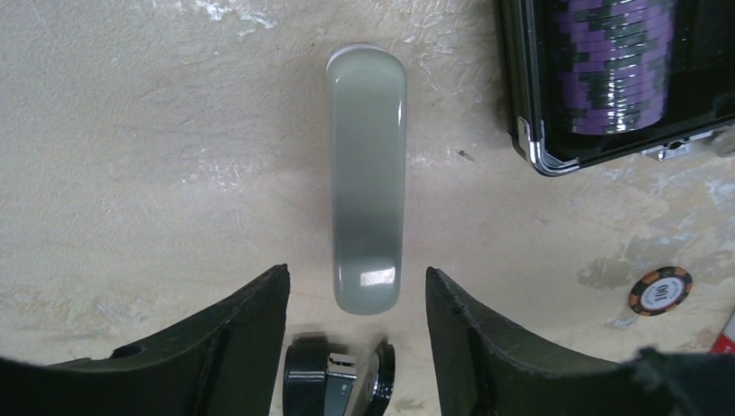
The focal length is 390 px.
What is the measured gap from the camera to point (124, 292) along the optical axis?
0.690 feet

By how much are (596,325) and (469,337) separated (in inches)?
8.82

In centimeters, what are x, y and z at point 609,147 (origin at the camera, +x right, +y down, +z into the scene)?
(9.5, -2.4, 14.8)

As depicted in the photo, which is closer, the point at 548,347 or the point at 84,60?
the point at 548,347

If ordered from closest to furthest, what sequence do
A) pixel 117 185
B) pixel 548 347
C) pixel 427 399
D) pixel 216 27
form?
pixel 548 347 → pixel 216 27 → pixel 117 185 → pixel 427 399

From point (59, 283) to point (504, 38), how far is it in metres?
0.244

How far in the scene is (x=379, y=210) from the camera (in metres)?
0.145

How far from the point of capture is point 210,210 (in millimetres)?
190

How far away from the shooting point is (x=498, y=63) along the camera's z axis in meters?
0.164

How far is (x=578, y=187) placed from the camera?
0.657 ft

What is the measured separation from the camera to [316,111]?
6.72 inches

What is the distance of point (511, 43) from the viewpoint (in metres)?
0.138

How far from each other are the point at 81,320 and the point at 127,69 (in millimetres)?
148

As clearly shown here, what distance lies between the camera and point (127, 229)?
0.192 meters

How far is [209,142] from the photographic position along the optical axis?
174 millimetres

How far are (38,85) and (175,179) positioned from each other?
0.198 feet

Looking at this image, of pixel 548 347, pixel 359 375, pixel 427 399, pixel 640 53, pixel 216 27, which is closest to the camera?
pixel 548 347

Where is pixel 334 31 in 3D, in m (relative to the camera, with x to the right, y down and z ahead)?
(-0.013, -0.071, 0.155)

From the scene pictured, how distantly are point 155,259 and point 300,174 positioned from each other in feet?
0.295

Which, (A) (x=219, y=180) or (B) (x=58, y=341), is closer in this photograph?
(A) (x=219, y=180)

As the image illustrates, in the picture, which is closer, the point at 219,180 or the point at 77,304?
the point at 219,180

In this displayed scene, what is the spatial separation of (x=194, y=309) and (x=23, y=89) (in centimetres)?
12.9

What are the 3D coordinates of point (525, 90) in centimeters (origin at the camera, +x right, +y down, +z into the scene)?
(5.8, -4.3, 13.9)
